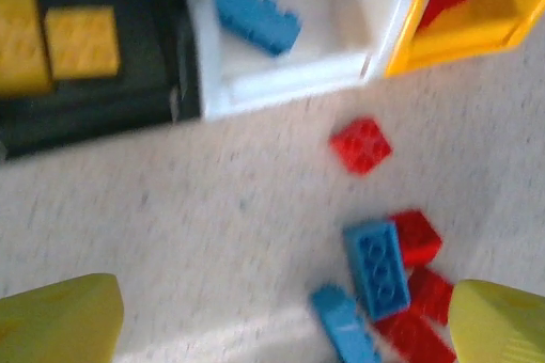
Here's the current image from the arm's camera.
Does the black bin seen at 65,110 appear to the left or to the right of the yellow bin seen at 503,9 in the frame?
left
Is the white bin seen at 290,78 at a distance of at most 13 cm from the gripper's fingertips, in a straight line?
No
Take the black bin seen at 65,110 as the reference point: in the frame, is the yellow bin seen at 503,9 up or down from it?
up
